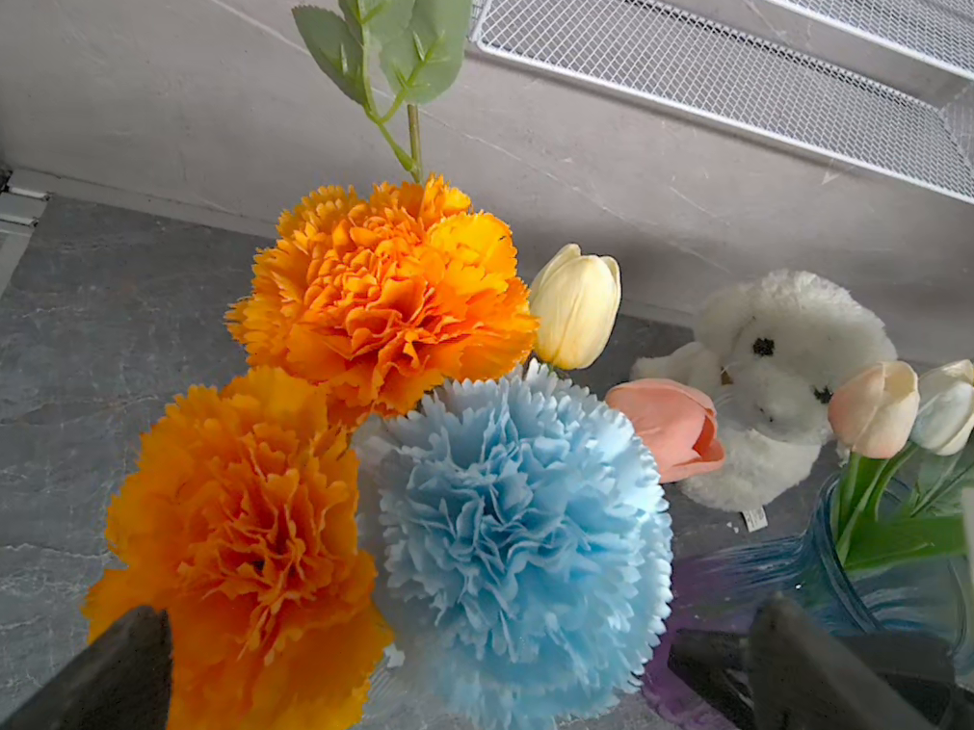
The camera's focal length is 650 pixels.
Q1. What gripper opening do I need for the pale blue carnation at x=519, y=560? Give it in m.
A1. From the image, the width of the pale blue carnation at x=519, y=560 is estimated at 0.062 metres.

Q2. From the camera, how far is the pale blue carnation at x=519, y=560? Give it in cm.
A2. Measured from the camera, the pale blue carnation at x=519, y=560 is 13.0 centimetres away.

